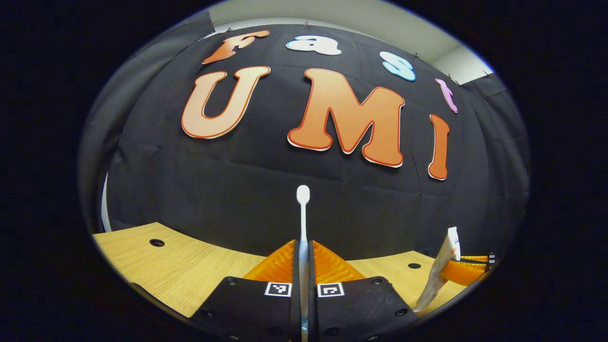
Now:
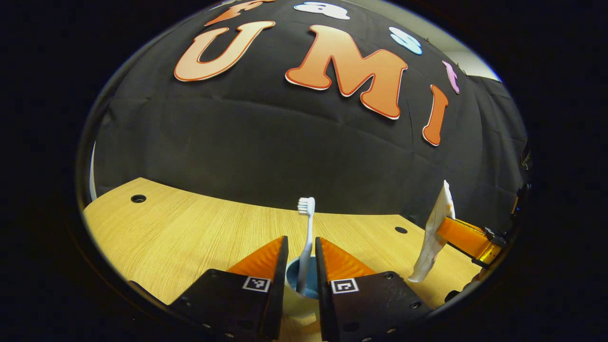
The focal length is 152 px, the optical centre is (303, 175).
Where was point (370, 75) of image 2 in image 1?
[369, 123]
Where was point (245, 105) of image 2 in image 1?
[254, 168]
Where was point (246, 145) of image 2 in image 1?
[257, 206]
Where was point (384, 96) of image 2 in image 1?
[385, 144]
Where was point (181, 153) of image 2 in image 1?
[197, 208]
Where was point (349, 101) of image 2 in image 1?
[352, 158]
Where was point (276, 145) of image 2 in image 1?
[285, 206]
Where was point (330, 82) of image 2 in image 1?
[331, 140]
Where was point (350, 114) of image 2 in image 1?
[353, 171]
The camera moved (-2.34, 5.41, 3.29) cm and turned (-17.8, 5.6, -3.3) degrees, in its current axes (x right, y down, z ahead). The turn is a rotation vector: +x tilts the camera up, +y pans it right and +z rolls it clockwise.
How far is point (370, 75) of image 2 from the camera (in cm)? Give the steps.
Same point in image 1: (369, 123)
Lens distortion: too large to triangulate
Depth ≈ 34.9 cm
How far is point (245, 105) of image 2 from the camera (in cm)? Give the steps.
Same point in image 1: (254, 168)
Lens distortion: too large to triangulate
Depth ≈ 33.8 cm
